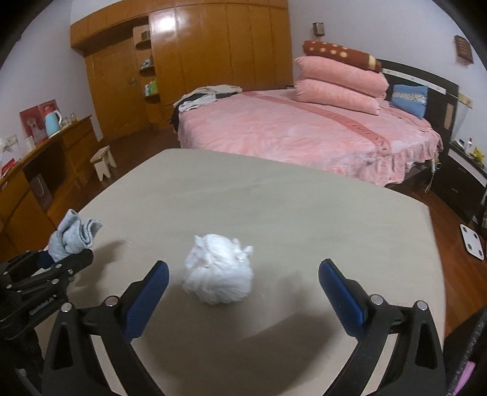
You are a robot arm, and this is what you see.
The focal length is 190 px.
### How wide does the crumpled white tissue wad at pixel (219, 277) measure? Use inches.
Close to 2.2 inches.

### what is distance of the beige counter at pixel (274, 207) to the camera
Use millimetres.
Its depth is about 233 millimetres.

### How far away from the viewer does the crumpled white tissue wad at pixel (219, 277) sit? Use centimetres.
About 13.2 centimetres.

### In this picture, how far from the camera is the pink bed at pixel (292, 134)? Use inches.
About 22.5 inches.

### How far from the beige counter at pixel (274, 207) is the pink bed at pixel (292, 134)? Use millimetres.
Looks like 433 millimetres.

